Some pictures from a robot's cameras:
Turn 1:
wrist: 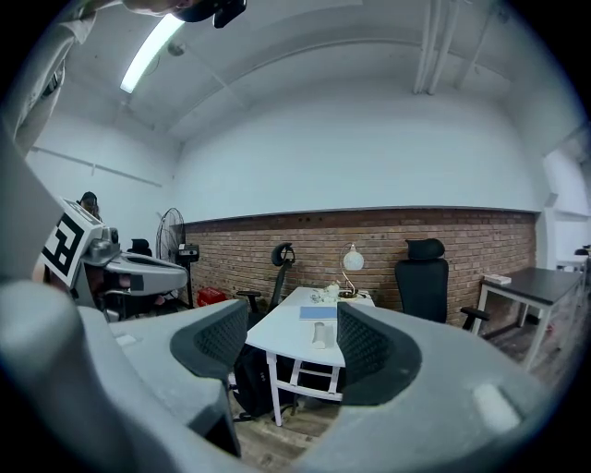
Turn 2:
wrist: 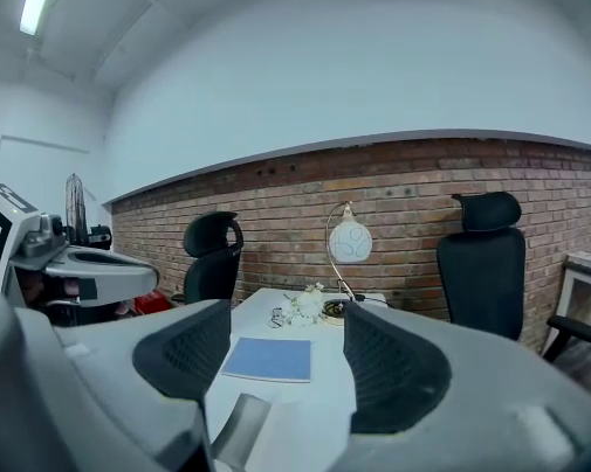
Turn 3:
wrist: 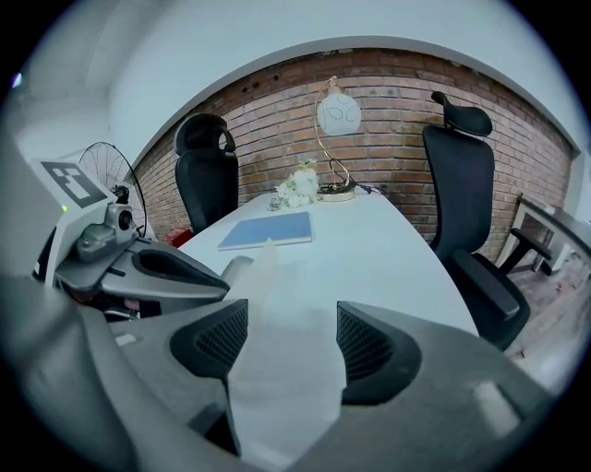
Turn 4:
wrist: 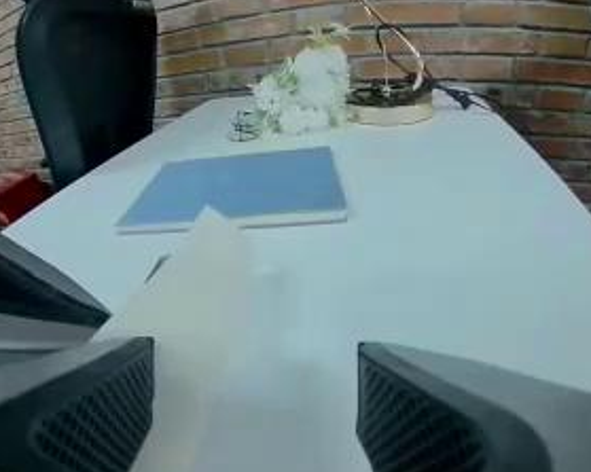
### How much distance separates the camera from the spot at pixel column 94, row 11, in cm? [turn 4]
33.4

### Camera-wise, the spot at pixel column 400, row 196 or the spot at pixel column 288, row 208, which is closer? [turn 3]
spot at pixel column 288, row 208

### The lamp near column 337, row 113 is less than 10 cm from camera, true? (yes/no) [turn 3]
No.

